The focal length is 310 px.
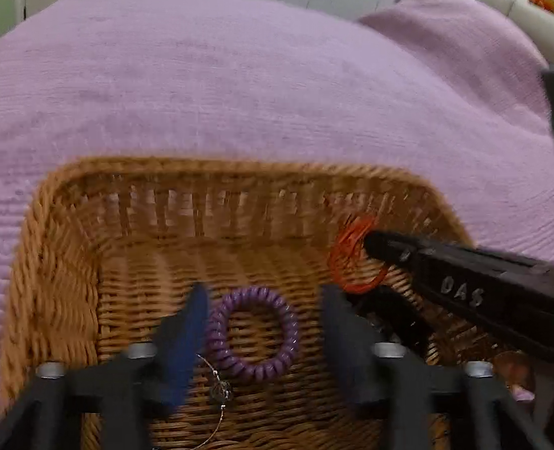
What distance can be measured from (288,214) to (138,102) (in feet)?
0.758

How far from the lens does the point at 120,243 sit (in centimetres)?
18.4

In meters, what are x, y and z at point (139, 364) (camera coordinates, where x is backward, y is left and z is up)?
(-0.073, 0.037, -0.038)

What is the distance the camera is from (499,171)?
0.509 metres

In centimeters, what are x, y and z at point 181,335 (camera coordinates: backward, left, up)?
(-8.9, 2.9, -3.4)

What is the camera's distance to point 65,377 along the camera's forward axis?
64mm

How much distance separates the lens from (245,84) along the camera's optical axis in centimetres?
40.4

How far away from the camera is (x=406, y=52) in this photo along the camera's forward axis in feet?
3.395

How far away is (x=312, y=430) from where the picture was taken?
14.4 centimetres

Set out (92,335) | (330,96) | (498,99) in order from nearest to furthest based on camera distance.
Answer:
(92,335) → (330,96) → (498,99)

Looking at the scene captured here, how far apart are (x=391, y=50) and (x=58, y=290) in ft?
3.866

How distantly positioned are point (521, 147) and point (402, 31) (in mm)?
794

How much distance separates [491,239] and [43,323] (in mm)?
450

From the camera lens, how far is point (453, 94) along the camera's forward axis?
807 millimetres

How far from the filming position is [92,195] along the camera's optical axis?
0.160m

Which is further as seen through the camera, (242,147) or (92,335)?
(242,147)

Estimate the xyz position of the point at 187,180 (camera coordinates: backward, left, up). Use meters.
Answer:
(-0.179, 0.053, 0.026)

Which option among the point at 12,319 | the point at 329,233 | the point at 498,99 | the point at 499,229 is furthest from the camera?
the point at 498,99

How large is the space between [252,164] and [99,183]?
0.096m

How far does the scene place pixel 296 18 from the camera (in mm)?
874

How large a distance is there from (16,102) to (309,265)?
38.0 centimetres

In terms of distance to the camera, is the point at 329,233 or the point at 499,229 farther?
the point at 499,229
